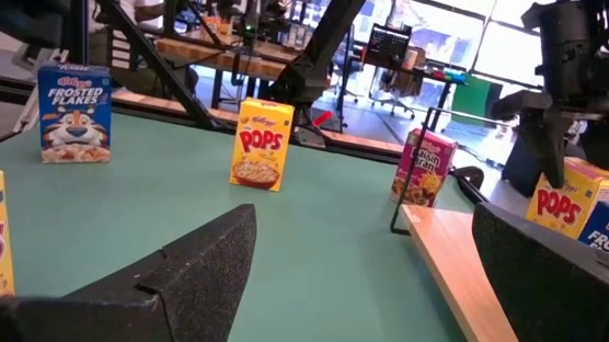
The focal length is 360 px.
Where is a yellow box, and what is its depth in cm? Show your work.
Position in the image: (262, 137)
Edge pixels: (253, 187), (269, 100)
Size in the image = sqrt((269 - 253)^2 + (187 - 100)^2) = 88 px
Physical size ≈ 13.9 cm
Depth = focal length * physical size / size in the image = 360 * 13.9 / 88 = 56.9 cm
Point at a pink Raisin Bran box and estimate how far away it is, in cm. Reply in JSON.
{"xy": [437, 151], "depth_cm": 58.1}
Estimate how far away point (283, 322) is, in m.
0.344
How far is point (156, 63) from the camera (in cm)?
65.4
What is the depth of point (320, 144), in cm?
78.0
